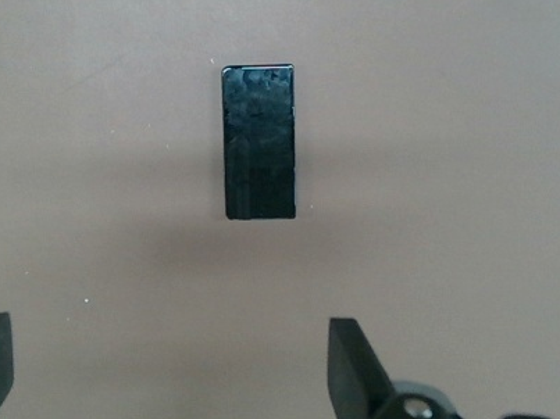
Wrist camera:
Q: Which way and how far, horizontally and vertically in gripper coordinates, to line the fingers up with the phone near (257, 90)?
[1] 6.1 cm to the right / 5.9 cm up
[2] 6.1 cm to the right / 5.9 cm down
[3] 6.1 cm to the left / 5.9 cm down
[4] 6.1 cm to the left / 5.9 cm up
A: [1] 6.1 cm to the right / 5.9 cm up
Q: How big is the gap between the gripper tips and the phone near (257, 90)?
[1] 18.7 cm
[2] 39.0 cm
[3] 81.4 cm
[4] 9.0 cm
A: [2] 39.0 cm
